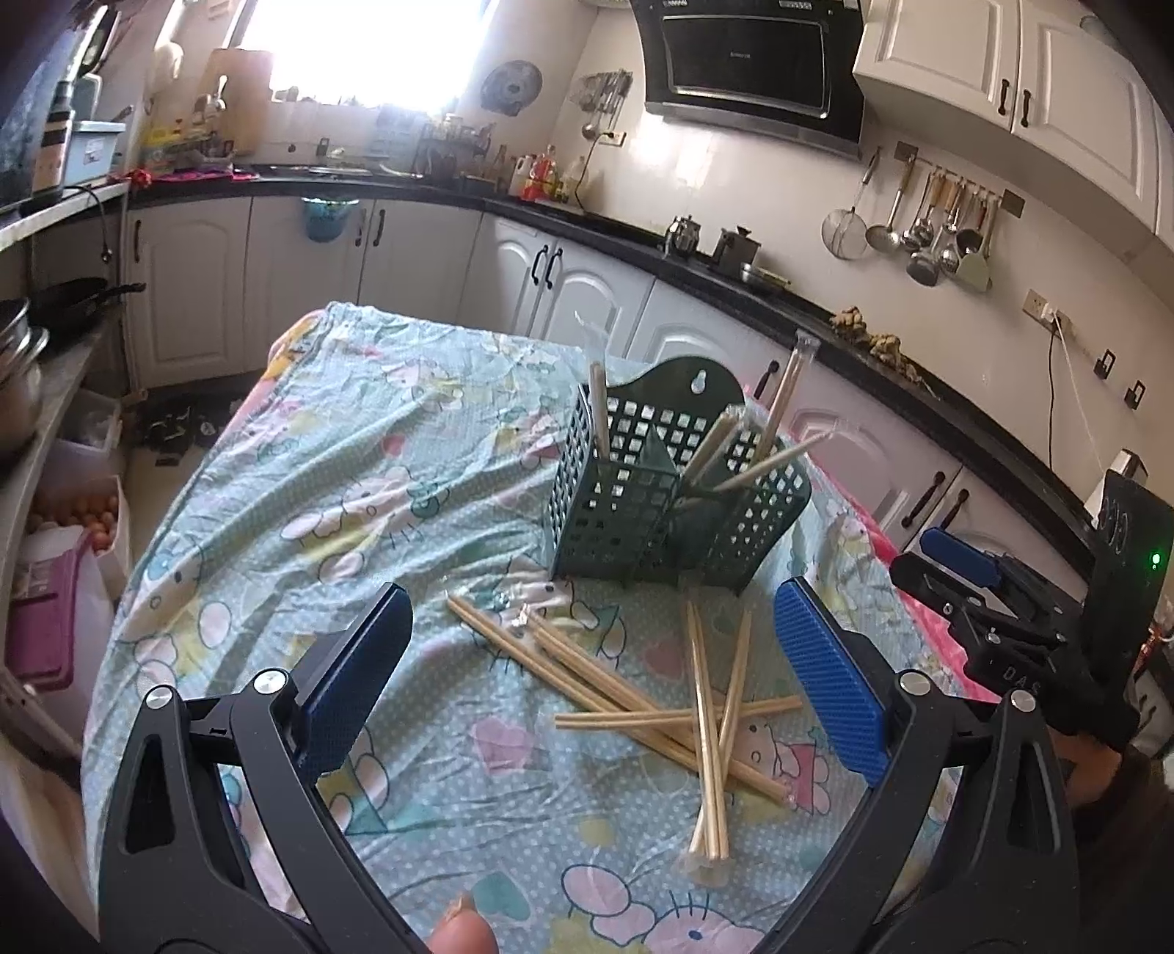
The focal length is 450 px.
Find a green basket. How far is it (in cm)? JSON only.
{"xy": [613, 521], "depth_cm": 30.0}
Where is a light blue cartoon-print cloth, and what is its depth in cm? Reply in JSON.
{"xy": [393, 448], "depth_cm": 38.0}
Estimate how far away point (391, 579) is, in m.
0.264
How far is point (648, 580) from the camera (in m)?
0.345
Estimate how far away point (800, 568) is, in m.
0.422
